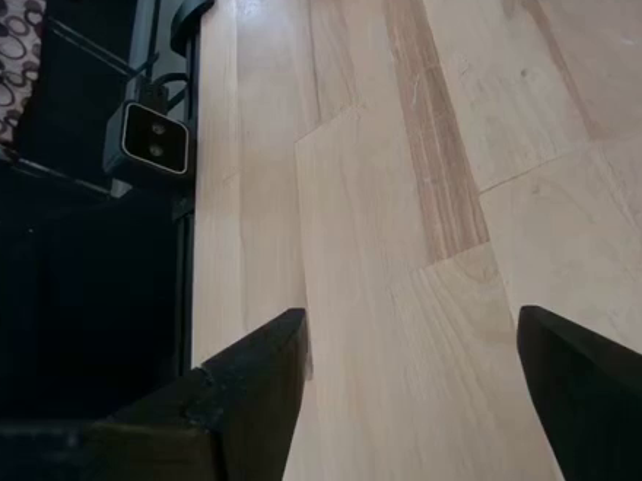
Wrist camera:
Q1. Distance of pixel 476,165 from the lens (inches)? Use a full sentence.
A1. The distance between the lens and pixel 476,165 is 7.4 in.

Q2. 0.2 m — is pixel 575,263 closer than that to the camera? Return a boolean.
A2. True

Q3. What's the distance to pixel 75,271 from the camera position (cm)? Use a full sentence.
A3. The depth of pixel 75,271 is 57.3 cm.

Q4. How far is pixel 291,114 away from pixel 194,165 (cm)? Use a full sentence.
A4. The distance from pixel 291,114 to pixel 194,165 is 8.9 cm.

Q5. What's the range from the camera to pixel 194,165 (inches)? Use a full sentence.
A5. The camera sees pixel 194,165 at a depth of 13.1 in.

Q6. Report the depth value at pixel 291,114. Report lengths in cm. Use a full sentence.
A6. The range from the camera to pixel 291,114 is 28.2 cm.

